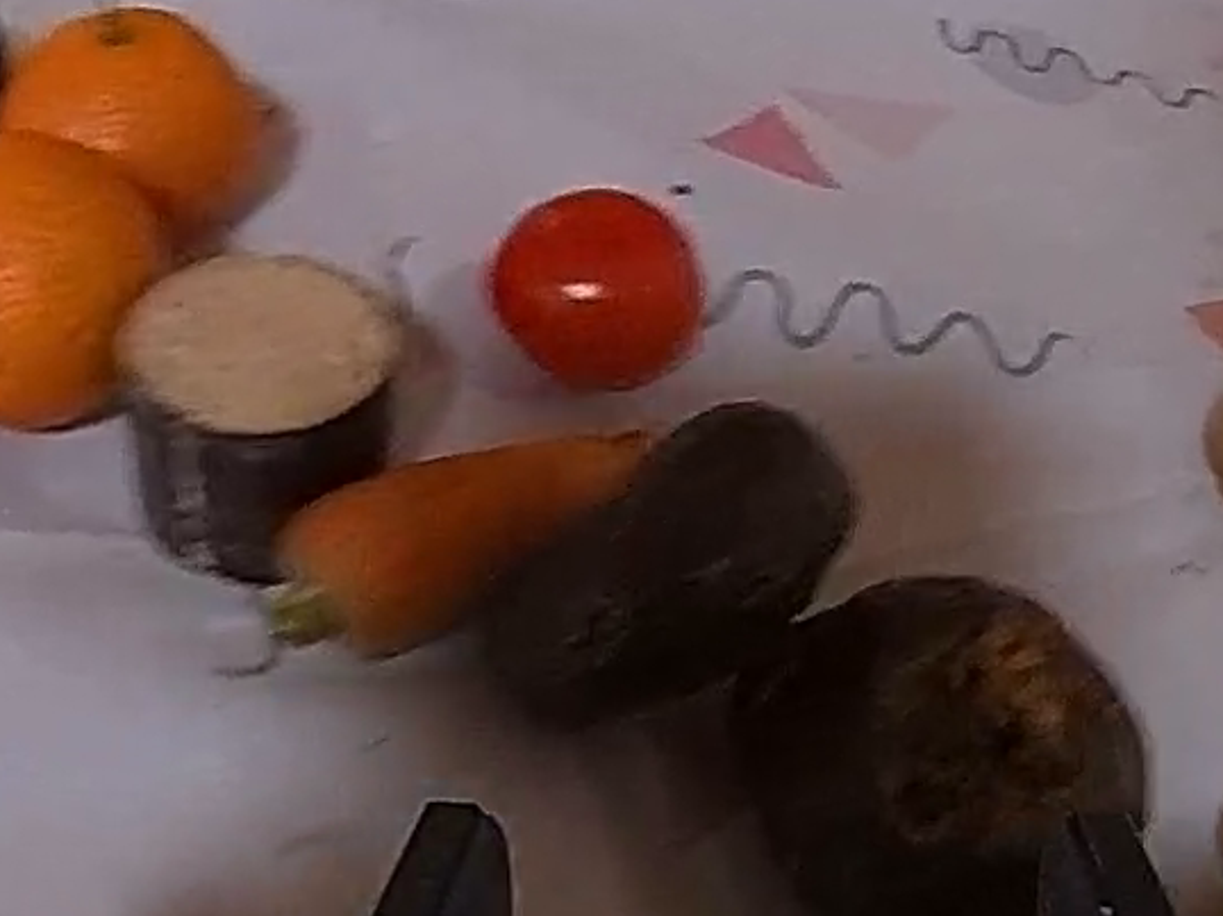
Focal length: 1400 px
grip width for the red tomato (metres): 0.030
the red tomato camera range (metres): 0.191
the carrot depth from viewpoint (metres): 0.152
